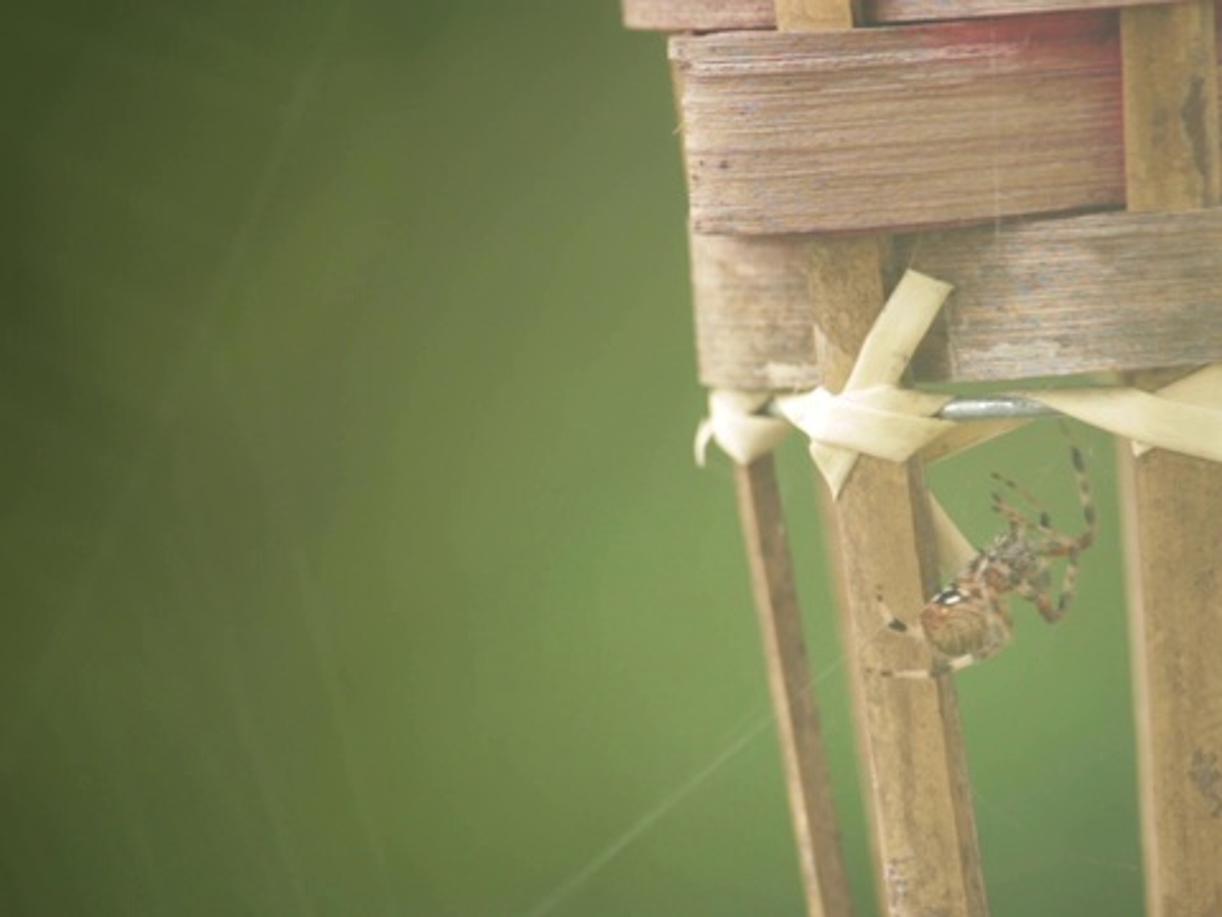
In this image, the depth of the point at (1001, 19) is roughly 12 in.
distance from the spider at (999, 576) to the point at (563, 299) is roughly 4 in
The 3D distance between the point at (787, 100) and the point at (439, 622) comes to 6 in.
From the lens, the spider at (999, 576) is about 13 in away.
The camera is separated from the point at (563, 299) by 17 in.
In the depth comparison of the point at (787, 100) and the point at (439, 622), the closer one is the point at (787, 100).
